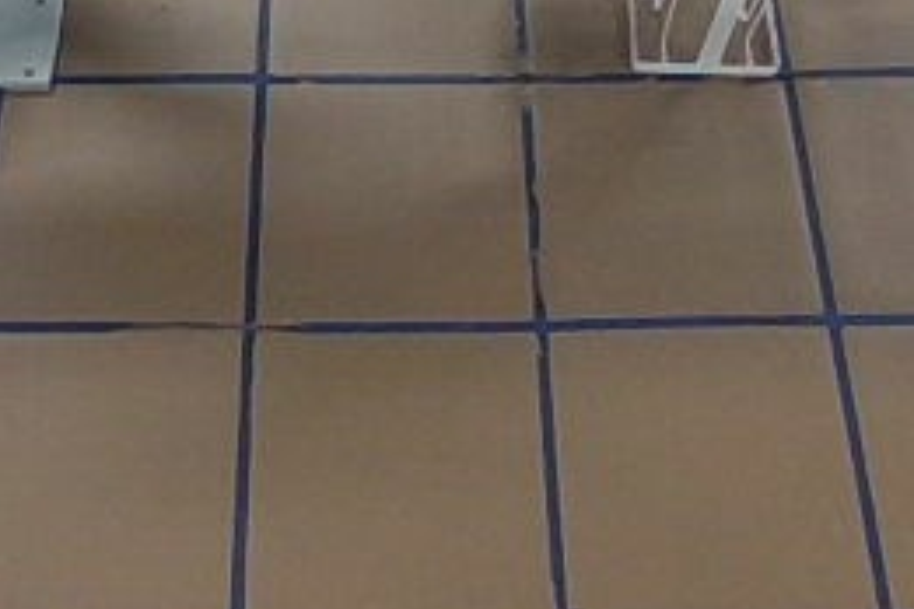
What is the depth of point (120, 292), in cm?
108.2
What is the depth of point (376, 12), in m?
1.22
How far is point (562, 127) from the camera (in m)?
1.15
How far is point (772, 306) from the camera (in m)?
1.06
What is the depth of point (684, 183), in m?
1.12
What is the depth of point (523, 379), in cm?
103.6
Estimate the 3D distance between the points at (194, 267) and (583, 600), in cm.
40.8
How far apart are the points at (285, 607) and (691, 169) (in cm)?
49.9
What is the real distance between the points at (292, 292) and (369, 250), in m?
0.07
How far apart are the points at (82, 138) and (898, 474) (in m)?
0.73
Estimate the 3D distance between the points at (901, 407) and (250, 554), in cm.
52.3
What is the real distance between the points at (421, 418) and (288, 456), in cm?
10.9
